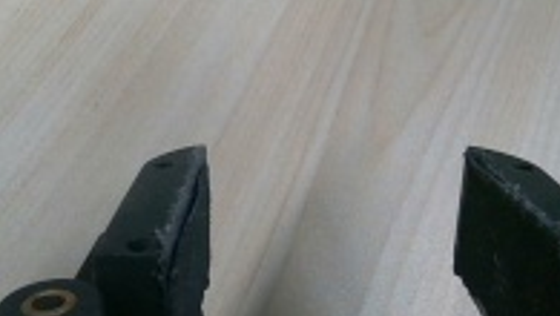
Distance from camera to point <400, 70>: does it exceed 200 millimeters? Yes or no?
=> No
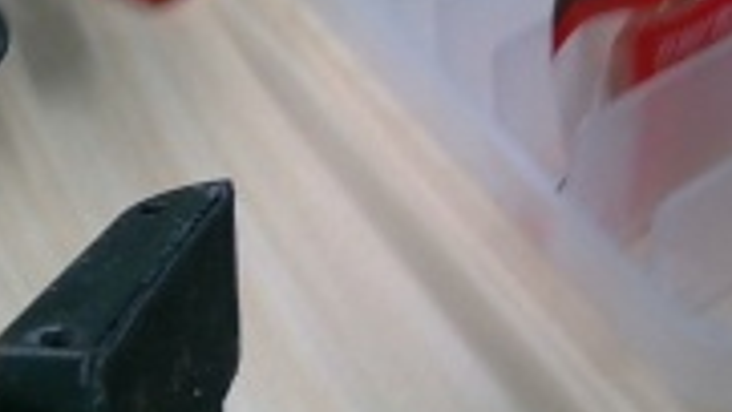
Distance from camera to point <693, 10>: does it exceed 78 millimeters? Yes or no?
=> Yes
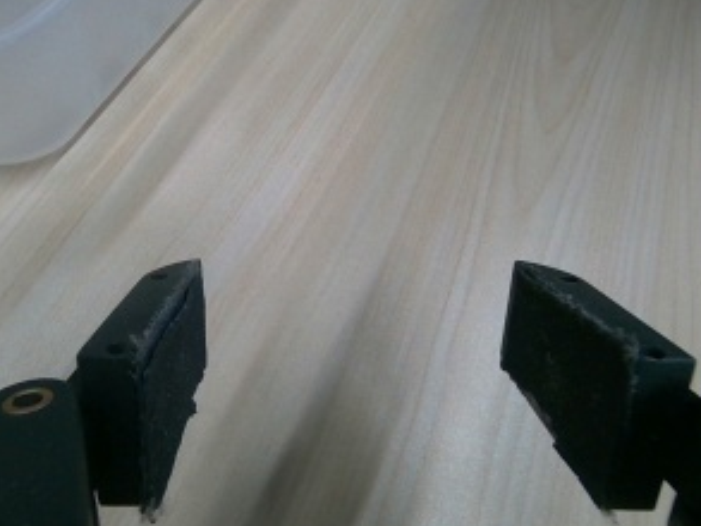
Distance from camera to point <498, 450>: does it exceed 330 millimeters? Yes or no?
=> No
